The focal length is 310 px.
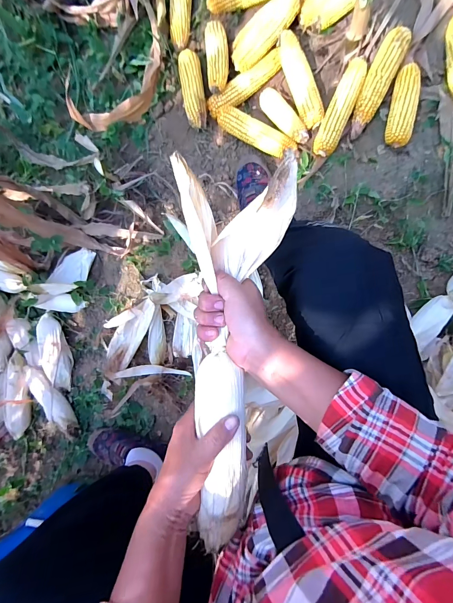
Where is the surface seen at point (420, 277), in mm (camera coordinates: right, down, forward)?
(433, -53, 691)

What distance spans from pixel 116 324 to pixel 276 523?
633 millimetres

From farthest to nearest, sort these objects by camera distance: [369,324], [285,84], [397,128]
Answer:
[285,84] > [397,128] > [369,324]

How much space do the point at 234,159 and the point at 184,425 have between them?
642mm

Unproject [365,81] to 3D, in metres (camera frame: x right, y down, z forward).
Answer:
(0.302, -0.479, 0.671)

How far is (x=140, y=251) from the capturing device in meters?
0.80

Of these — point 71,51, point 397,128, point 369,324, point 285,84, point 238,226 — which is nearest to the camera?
point 369,324

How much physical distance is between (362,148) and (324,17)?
0.30 m

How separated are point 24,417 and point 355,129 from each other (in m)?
1.12

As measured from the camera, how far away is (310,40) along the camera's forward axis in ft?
2.37

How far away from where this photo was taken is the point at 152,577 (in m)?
0.28

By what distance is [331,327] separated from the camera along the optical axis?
32.7 centimetres

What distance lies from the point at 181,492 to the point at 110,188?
0.69 metres

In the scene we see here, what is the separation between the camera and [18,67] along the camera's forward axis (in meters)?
0.80

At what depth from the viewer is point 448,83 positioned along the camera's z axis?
2.158ft

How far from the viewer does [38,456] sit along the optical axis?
861mm

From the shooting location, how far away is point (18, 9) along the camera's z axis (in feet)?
2.65

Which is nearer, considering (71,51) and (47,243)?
(47,243)

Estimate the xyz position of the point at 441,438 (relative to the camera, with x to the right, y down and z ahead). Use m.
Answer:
(0.191, 0.122, 0.275)

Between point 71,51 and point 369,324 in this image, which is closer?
point 369,324

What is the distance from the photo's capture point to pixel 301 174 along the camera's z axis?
2.427ft

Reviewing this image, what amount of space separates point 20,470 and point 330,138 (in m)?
1.18

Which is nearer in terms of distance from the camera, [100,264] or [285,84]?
[285,84]
